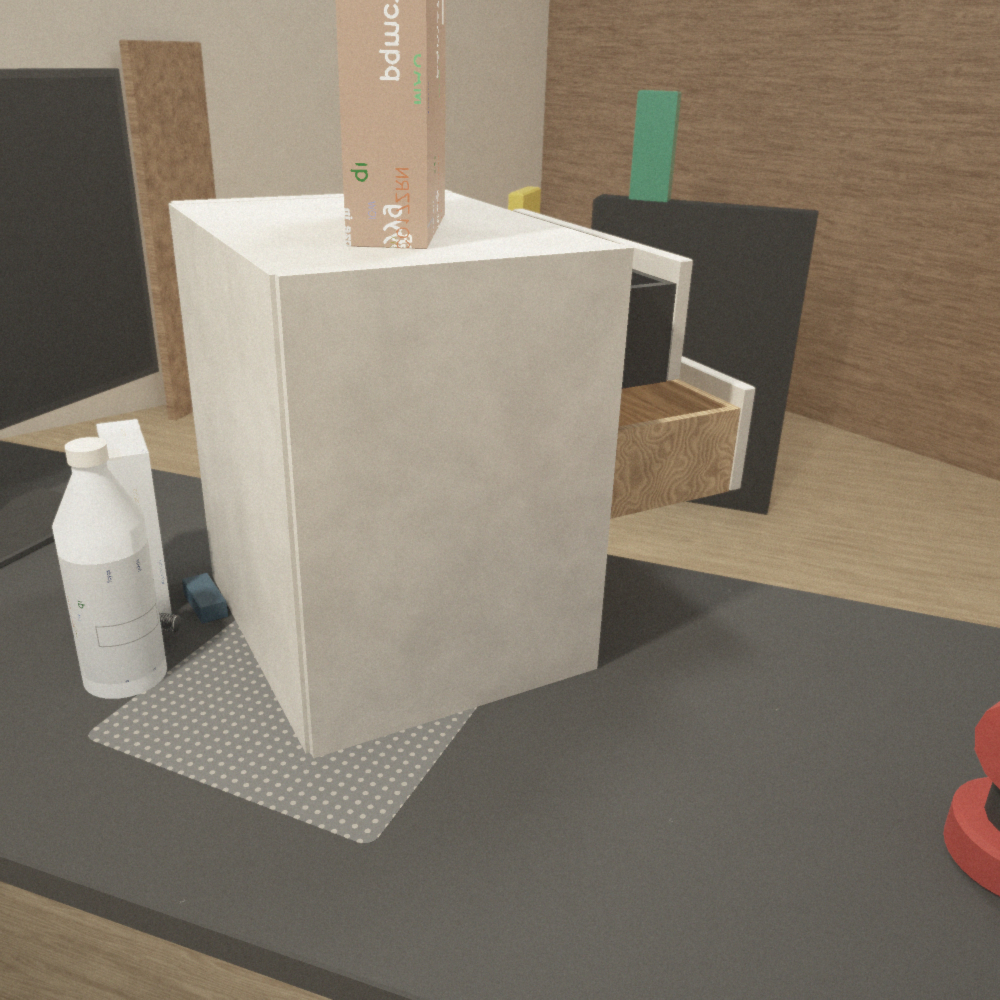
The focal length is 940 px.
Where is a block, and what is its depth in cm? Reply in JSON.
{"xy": [205, 598], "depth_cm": 90.7}
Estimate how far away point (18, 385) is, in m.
1.050
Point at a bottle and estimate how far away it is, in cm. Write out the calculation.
Position in the image: (108, 578)
Edges: (82, 438), (131, 695)
Span in pixels = √((131 - 82)² + (695 - 438)²) = 262 px
Actual span ≈ 22.3 cm
Distance = focal length · actual span / span in pixels = 940 · 22.3 / 262 = 80.0 cm
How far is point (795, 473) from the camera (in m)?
3.251
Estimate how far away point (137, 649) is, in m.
0.787
